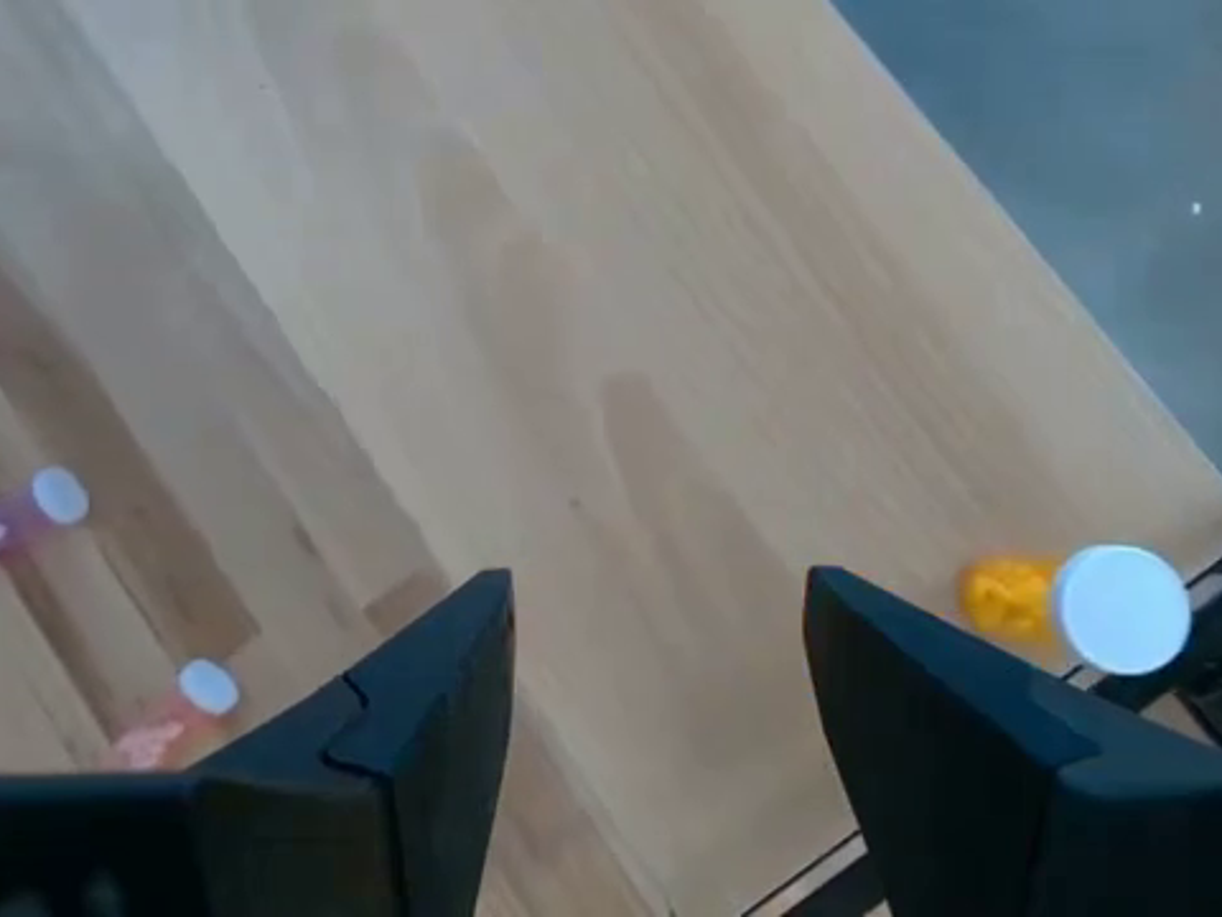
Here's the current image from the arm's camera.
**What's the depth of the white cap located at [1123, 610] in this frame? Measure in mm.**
Maybe 170 mm.

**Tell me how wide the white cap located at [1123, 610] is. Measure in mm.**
My estimate is 27 mm.

